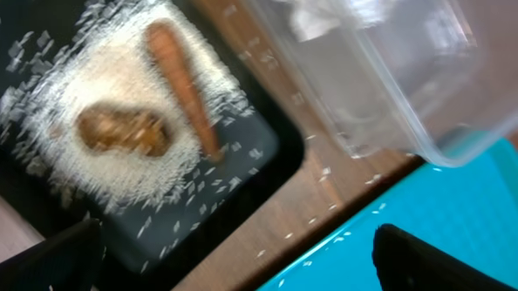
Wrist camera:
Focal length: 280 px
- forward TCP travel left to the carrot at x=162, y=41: 148 millimeters
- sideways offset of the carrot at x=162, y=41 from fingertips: left: 57 millimeters
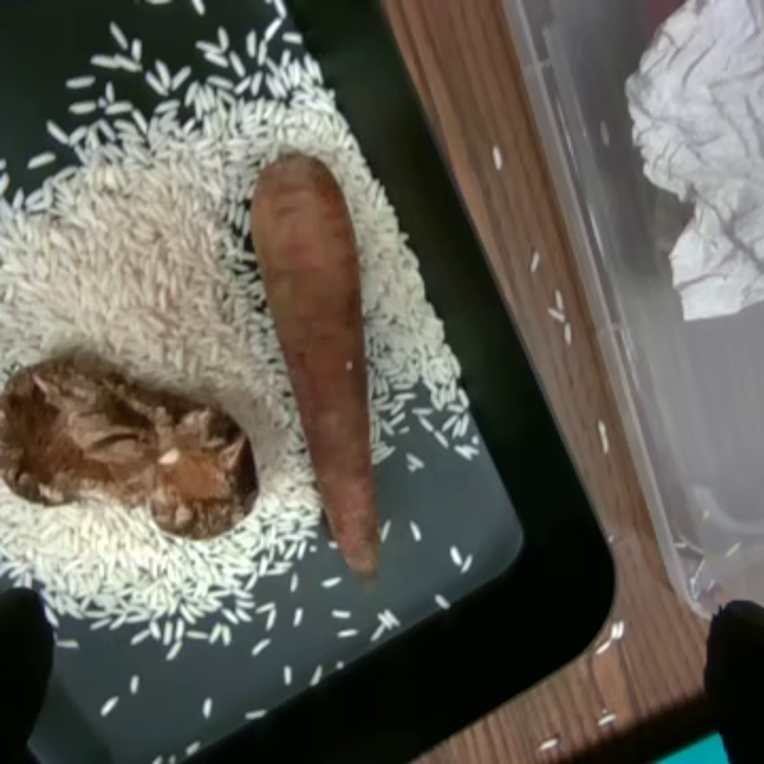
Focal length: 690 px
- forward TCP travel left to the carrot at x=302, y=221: 102 millimeters
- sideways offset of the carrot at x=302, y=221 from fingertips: left: 19 millimeters
